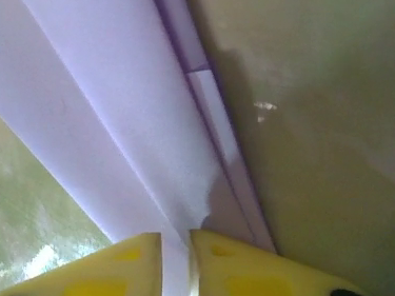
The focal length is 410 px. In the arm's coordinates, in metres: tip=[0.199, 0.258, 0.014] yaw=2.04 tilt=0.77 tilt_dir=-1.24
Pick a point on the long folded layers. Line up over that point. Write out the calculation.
Long folded layers: pixel (92, 67)
Where the gripper would land: (187, 241)
Gap right in the image ≈ -0.027 m
Gap up in the image ≈ 0.037 m
Image right, in the arm's axes = (cos(yaw), sin(yaw)) = (cos(2.04), sin(2.04)) = (-0.452, 0.892)
Image up, in the arm's axes = (-sin(yaw), cos(yaw)) = (-0.892, -0.452)
Move = gap right * image right + gap up * image up = -0.027 * (-0.452, 0.892) + 0.037 * (-0.892, -0.452) = (-0.021, -0.041) m
Target = tip + move = (0.199, 0.258) + (-0.021, -0.041) = (0.178, 0.217) m
Length of the move = sqrt((-0.021)^2 + (-0.041)^2) = 0.046 m
Already lined up (within 0.02 m)? 0.046 >= 0.02, so no
